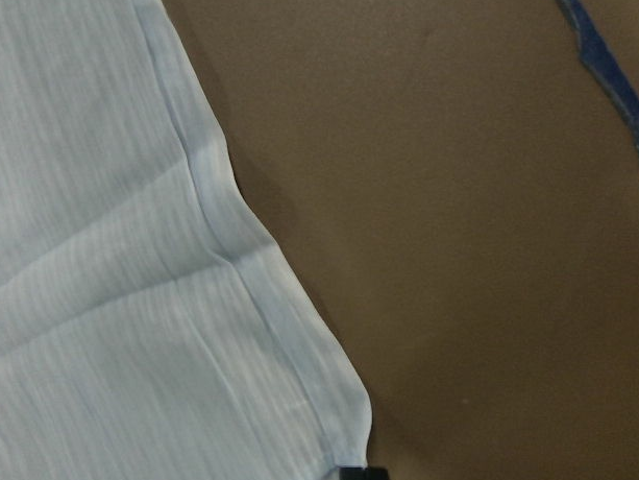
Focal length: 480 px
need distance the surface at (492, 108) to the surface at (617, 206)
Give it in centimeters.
approx. 5.1 centimeters

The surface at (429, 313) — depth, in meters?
approx. 0.165 meters

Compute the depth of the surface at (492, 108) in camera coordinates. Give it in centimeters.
approx. 16.5 centimeters

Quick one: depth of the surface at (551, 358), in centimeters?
approx. 15.6 centimeters

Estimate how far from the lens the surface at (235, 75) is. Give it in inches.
approx. 7.3 inches

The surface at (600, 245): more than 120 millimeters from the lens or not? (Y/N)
Y

